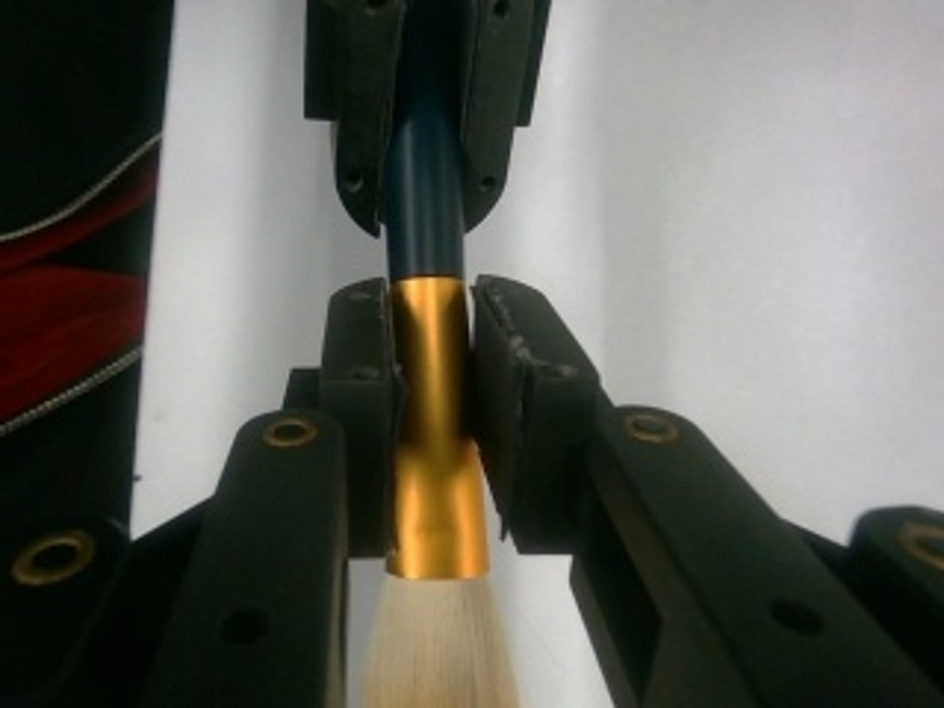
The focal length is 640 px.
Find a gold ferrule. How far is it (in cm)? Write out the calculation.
Position in the image: (441, 520)
Edge pixels: (438, 278), (438, 576)
Size in the image = 576 - 278 = 298 px
True size ≈ 4.1 cm
Distance from the camera = focal length × true size / size in the image = 640 × 4.1 / 298 = 8.8 cm
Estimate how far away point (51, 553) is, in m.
0.06
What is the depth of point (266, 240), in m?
0.20
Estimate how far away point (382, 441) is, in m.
0.08
